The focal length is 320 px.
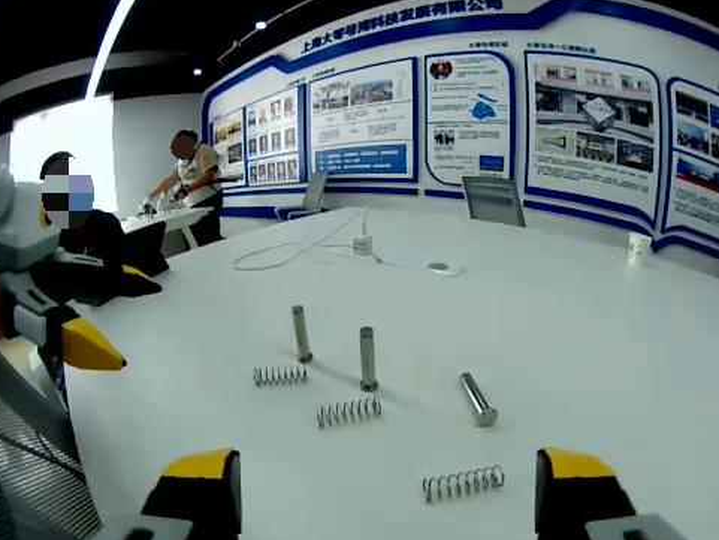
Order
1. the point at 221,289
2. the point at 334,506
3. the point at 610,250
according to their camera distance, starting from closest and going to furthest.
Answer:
1. the point at 334,506
2. the point at 221,289
3. the point at 610,250

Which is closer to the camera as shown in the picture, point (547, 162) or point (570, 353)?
point (570, 353)

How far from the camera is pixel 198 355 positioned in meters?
0.322

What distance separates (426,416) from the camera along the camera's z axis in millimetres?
224

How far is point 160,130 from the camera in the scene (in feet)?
11.910

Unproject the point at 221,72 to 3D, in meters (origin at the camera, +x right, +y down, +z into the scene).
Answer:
(-2.009, -2.858, 3.544)

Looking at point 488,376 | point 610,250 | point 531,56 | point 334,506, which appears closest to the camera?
point 334,506

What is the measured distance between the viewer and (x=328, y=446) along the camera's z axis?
0.658ft

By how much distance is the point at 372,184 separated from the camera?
267.4cm

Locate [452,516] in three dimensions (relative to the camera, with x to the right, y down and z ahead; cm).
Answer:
(5.2, 14.4, 13.7)

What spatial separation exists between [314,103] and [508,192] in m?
2.124

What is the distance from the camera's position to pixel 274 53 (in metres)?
2.895

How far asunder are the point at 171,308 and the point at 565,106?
7.473 feet

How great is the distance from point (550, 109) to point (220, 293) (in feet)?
7.094

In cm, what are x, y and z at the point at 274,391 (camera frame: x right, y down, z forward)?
(-7.9, 10.7, 26.3)

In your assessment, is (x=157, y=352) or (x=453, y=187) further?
(x=453, y=187)

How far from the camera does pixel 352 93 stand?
8.219 feet

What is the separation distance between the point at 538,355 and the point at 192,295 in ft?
1.766

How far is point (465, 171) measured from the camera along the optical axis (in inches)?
84.33

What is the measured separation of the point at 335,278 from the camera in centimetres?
53.5

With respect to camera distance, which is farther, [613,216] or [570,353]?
[613,216]

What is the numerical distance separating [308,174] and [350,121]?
2.411 feet

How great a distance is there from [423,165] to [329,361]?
7.480 ft
